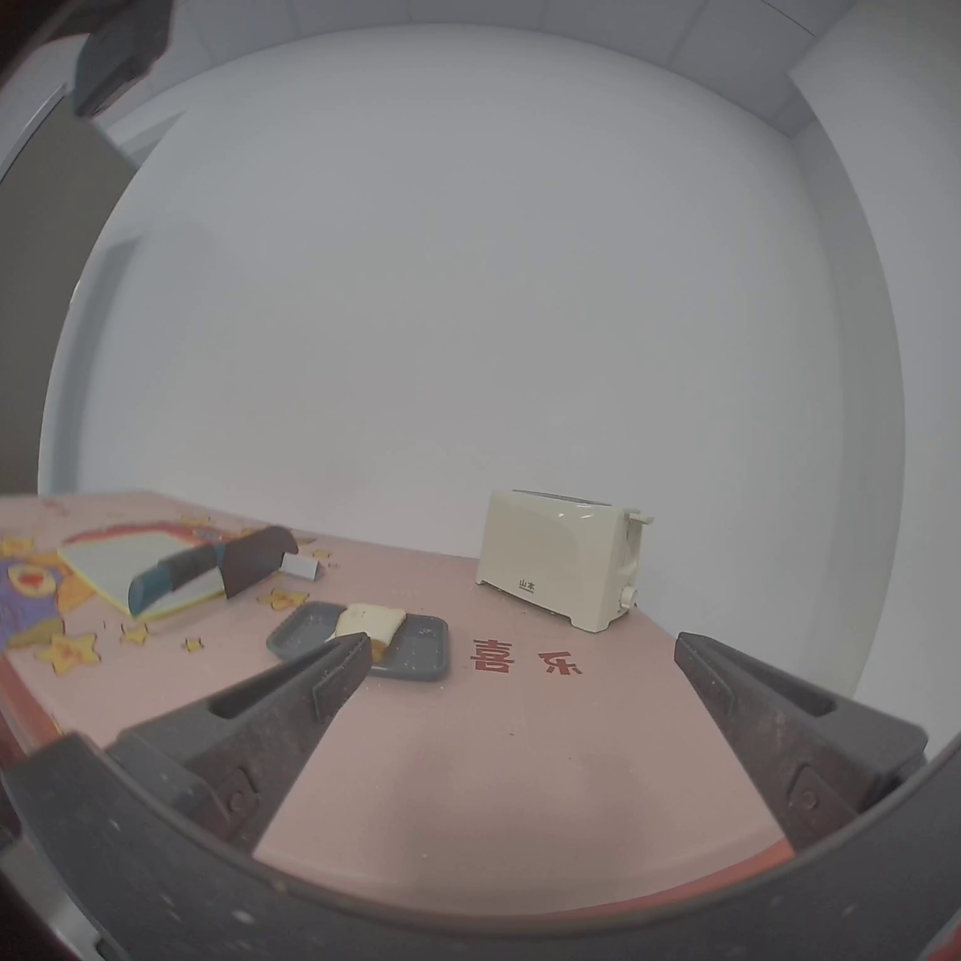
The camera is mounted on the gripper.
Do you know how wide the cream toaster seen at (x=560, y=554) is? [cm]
Roughly 15.5 cm.
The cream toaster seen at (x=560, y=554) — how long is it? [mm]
Approximately 235 mm.
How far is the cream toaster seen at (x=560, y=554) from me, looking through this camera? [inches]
16.5 in or so.
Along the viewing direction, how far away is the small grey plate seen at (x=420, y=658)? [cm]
Around 26.8 cm.
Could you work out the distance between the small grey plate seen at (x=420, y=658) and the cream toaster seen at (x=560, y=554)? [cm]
They're about 21.8 cm apart.
